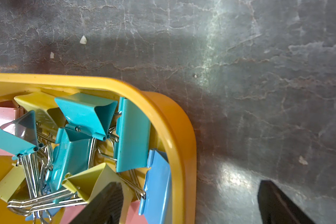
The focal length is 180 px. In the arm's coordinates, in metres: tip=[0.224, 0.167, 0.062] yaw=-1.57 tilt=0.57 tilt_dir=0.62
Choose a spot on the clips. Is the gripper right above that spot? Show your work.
Clips: pixel (84, 114)
Spot straight below the gripper: (188, 194)
Gap right in the picture ≈ -0.099 m
Gap up in the picture ≈ 0.032 m
Picture right, in the arm's axes = (cos(yaw), sin(yaw)) = (cos(-1.57), sin(-1.57)) = (0.001, -1.000)
Picture up, in the arm's axes = (-sin(yaw), cos(yaw)) = (1.000, 0.001)
Move = gap right · picture right + gap up · picture up = -0.099 · (0.001, -1.000) + 0.032 · (1.000, 0.001) = (0.032, 0.099) m
Goal = tip + move = (0.224, 0.167) + (0.032, 0.099) = (0.256, 0.266) m
Distance to move = √(0.032² + 0.099²) = 0.104 m
Lined up (within 0.02 m)? 0.104 ≥ 0.02, so no
